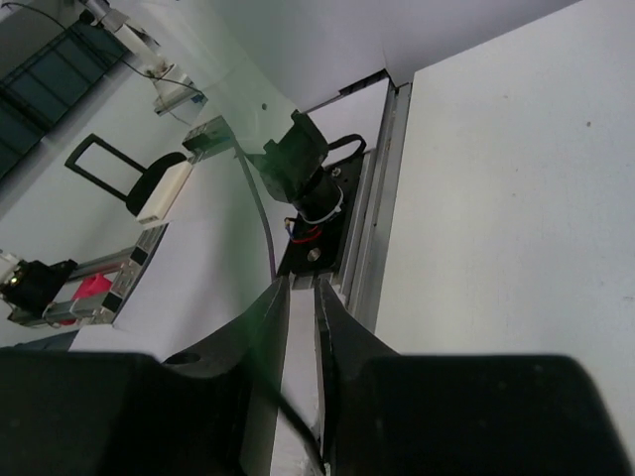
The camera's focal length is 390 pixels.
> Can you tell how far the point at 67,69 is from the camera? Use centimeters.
About 199.6 cm.
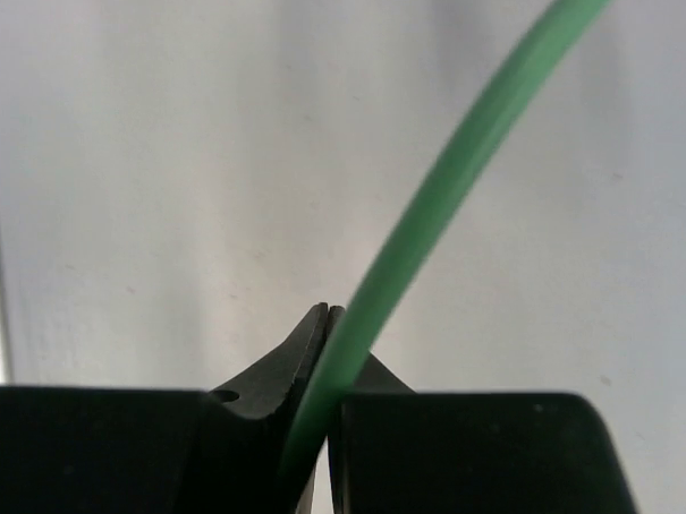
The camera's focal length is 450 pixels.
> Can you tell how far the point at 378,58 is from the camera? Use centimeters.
About 36.4 cm.
